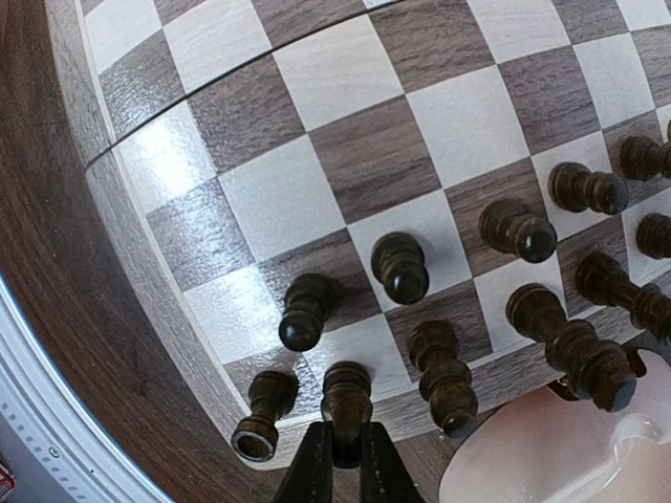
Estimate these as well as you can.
How distant is the surface at (494,296) from the surface at (193,372)?
Approximately 111 mm
How distant is the surface at (45,292) from the surface at (598,191)?
Approximately 245 mm
How distant is the surface at (460,393) from the surface at (95,299)?
Approximately 165 mm
Hey, which is nearer the camera, the surface at (494,296) or the surface at (598,191)?
The surface at (598,191)
What depth would a depth sensor at the camera report for the surface at (95,299)?
Approximately 146 mm
